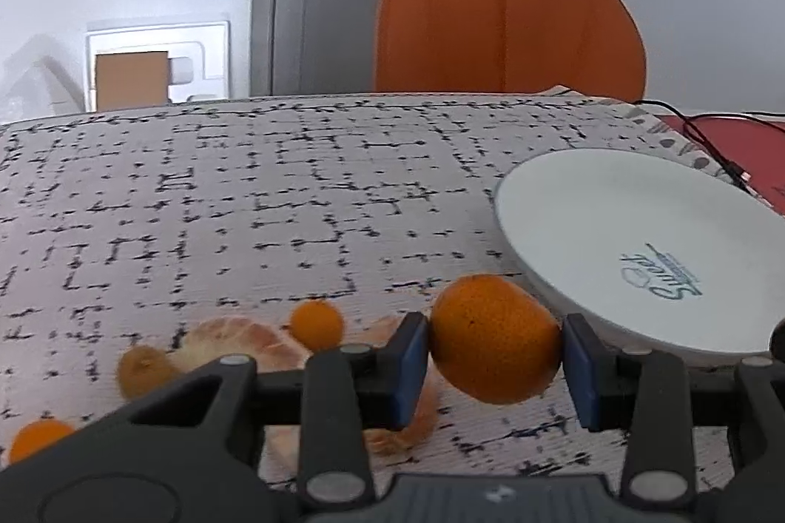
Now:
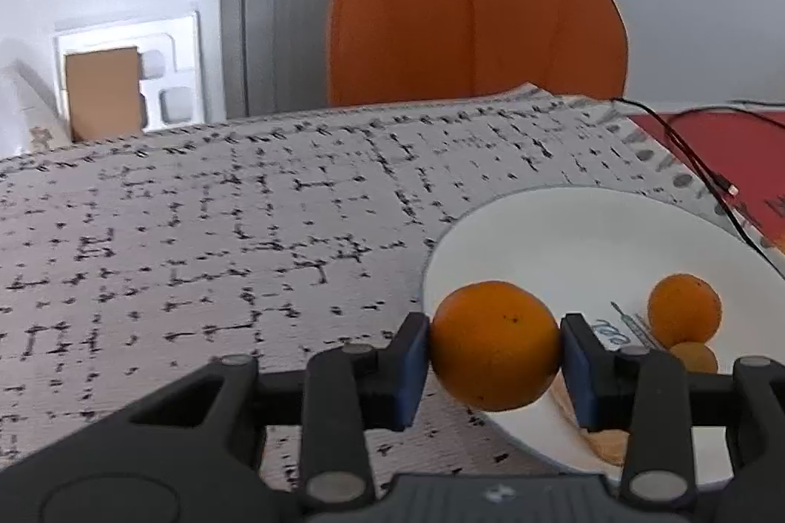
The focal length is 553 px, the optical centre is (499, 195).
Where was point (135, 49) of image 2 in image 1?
[165, 54]
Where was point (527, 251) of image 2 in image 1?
[575, 197]
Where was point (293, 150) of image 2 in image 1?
[356, 119]
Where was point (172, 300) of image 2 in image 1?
[258, 220]
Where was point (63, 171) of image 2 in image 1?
[136, 125]
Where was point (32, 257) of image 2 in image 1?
[111, 187]
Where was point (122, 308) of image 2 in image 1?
[208, 226]
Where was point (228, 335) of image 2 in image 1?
[315, 247]
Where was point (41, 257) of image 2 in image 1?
[120, 187]
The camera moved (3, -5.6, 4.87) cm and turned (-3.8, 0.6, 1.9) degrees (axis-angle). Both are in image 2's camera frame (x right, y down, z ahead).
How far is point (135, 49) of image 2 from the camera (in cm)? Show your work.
Match in image 1: (165, 54)
Lens distortion: too large to triangulate
Depth by eye ≈ 128.8 cm
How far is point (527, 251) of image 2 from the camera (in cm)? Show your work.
Match in image 1: (575, 197)
Lens distortion: small
Corrected for the turn = (575, 197) rotated by (3.8, -0.6, -1.9) degrees = (569, 158)
Disparity in y = 158 - 251 = -93 px
Pixels from centre = 158 - 195 = -37 px
Depth = (focal length * move down - pixels from centre * move ahead) / disparity = (553 * (-5.6) - (-37) * 4.87) / (-93) = (-3096.8 - (-180.19)) / (-93) = -2916.61 / (-93) = 31.4 cm
